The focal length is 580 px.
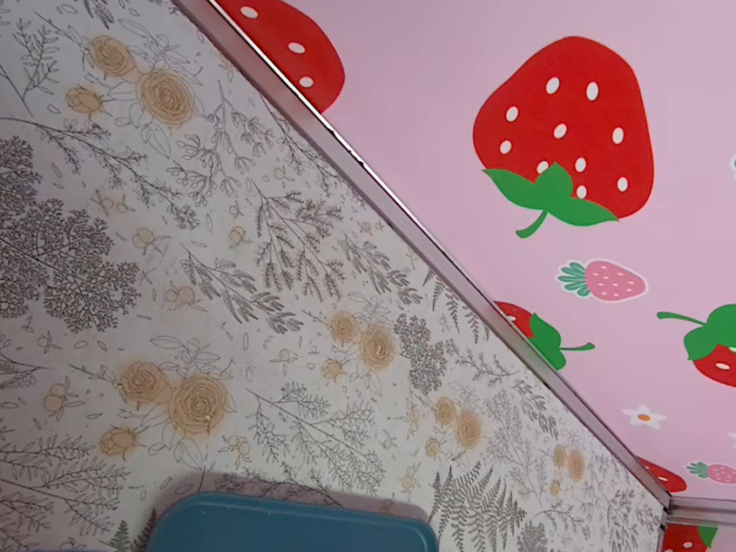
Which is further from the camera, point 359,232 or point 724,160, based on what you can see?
point 359,232

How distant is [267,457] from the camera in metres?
0.49

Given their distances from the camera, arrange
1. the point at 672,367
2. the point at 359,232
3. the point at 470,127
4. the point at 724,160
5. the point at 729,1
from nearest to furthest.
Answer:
the point at 729,1 < the point at 724,160 < the point at 470,127 < the point at 359,232 < the point at 672,367

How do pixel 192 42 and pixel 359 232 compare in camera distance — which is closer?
pixel 192 42

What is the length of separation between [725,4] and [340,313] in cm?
37.7

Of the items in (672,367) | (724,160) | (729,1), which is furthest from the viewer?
(672,367)

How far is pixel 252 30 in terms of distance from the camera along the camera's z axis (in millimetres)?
546

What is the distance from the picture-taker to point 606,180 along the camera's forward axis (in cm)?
47.2

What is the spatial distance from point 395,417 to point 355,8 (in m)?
0.33

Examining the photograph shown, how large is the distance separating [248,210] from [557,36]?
0.27m

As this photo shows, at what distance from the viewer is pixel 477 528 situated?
0.59 meters

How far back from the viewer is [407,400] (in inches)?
22.43

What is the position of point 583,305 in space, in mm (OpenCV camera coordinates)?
(238, 31, 607)

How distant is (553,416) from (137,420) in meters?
0.46

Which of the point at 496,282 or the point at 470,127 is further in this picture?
the point at 496,282

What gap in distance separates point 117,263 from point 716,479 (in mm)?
784

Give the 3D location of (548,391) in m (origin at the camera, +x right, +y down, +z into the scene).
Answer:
(0.225, 0.135, 0.691)

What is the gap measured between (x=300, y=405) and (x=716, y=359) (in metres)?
0.43

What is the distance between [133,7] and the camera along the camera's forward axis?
493 mm

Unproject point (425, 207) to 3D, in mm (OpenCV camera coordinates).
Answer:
(64, -65, 609)

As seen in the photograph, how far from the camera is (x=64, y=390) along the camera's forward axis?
425mm

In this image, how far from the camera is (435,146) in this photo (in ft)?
1.78

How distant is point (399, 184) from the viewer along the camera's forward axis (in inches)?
23.66
